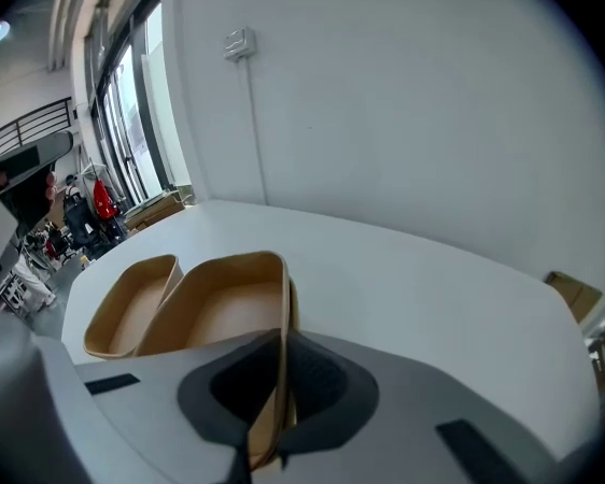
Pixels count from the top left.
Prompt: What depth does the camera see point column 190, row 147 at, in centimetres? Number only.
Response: 51

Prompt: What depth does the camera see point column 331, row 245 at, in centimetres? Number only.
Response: 31

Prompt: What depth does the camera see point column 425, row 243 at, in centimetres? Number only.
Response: 30

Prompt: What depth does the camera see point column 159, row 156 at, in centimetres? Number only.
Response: 104

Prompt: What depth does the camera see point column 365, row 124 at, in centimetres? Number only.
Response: 33

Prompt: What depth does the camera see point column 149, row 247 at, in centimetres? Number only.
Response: 33

